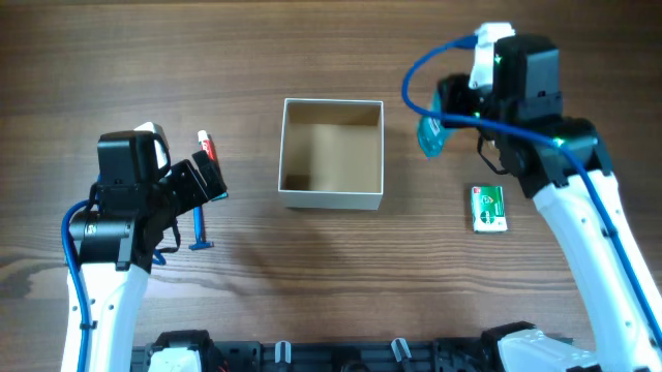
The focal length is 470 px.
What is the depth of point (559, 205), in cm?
44.2
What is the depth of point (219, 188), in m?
0.659
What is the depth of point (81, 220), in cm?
47.3
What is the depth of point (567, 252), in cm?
45.7
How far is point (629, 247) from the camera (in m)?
0.420
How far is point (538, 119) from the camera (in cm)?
49.4
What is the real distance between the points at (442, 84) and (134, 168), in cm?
42.3
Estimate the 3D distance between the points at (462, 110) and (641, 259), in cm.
27.2
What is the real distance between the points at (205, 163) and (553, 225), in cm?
44.5
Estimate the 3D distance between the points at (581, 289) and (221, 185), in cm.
45.4
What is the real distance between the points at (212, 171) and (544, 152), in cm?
42.0
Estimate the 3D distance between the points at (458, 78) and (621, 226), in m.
0.273
